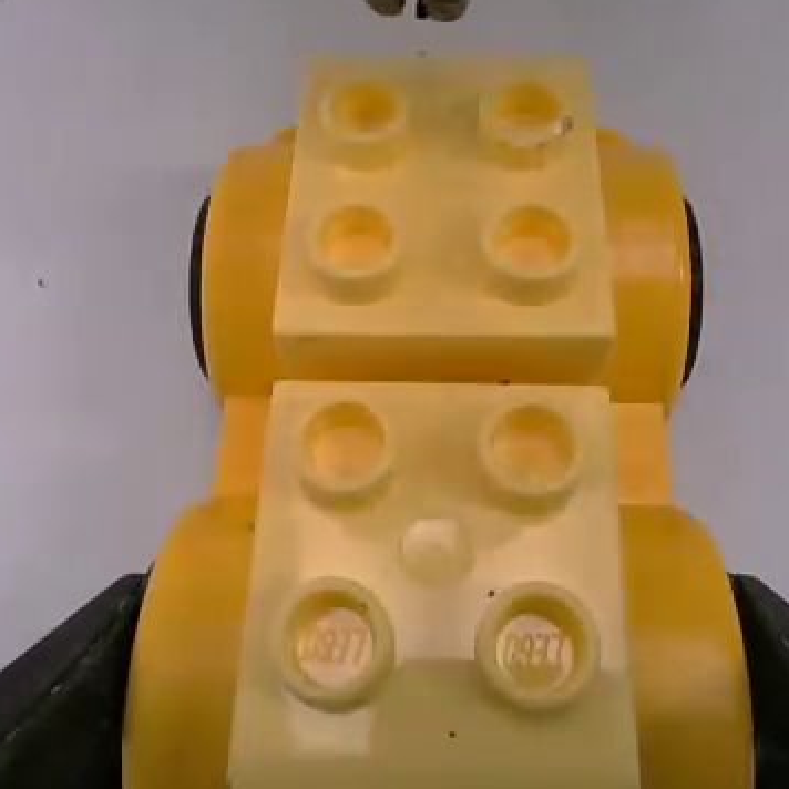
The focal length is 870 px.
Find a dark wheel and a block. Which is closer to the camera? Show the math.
Dark wheel: at (694, 238), depth ≈ 10.9 cm
Block: at (437, 677), depth ≈ 7.0 cm
Depths: 7.0 < 10.9
Answer: block
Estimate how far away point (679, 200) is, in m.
0.10
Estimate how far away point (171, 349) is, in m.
0.13
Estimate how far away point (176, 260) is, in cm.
13.3
